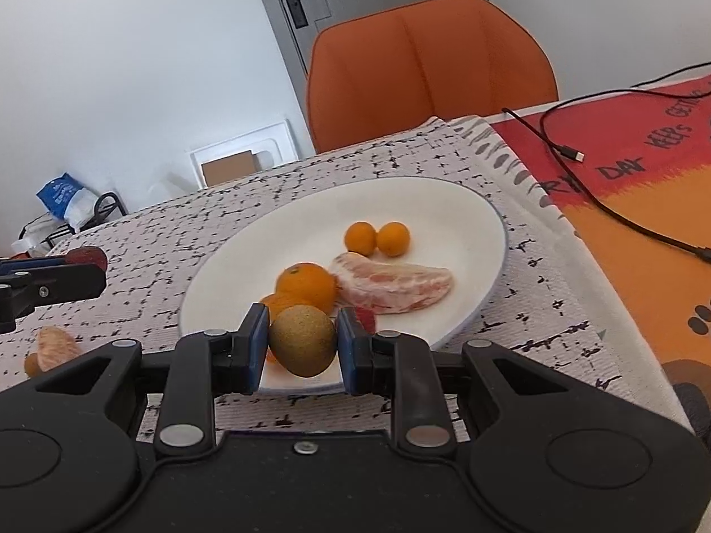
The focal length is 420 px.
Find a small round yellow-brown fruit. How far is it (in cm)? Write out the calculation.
Location: (301, 336)
Edges: (277, 317), (331, 362)
Size in pixels = √((331 - 277)² + (362 - 317)²) = 70 px
Physical size ≈ 2.1 cm
Depth = focal length × physical size / size in pixels = 420 × 2.1 / 70 = 12.6 cm
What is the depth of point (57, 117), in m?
1.796
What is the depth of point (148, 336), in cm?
30.5
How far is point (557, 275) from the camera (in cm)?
21.4
